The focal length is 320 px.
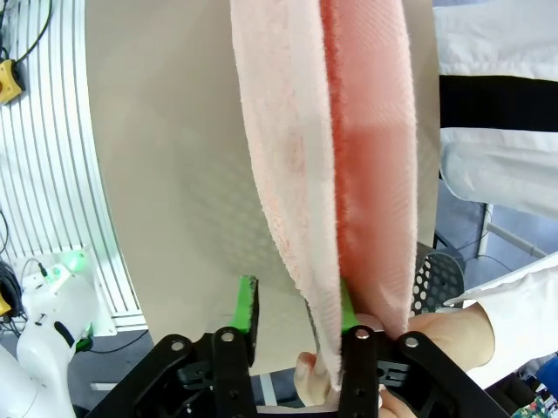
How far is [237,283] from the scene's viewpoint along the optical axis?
54.5cm

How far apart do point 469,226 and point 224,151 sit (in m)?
1.793

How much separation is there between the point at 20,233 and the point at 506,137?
996mm

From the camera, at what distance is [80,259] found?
0.600 metres

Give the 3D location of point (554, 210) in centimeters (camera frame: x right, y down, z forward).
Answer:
(42.5, -0.4, 35.8)

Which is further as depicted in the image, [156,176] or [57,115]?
[57,115]

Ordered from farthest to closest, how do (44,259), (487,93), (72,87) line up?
1. (44,259)
2. (72,87)
3. (487,93)

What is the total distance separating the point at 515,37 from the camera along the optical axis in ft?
1.044

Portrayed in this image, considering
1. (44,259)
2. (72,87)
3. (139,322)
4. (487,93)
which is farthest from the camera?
(139,322)

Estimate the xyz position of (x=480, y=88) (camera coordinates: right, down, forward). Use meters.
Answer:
(0.326, -0.205, 0.414)

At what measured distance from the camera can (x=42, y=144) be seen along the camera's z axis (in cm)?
51.5

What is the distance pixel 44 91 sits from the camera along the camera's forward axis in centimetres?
48.2

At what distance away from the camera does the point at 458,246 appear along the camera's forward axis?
1.764m

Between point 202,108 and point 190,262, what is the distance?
25.5 centimetres

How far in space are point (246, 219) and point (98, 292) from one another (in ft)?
1.393

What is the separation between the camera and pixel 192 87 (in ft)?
1.404

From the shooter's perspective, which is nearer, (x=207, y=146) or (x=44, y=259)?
(x=207, y=146)

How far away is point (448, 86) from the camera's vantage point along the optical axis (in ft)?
1.589

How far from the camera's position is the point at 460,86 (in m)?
0.458

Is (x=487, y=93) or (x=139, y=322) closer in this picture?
(x=487, y=93)

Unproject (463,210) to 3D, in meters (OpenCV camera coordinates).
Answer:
(1.092, -0.017, 1.677)

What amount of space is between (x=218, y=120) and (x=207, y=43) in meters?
0.121

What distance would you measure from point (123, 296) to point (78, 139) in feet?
1.210
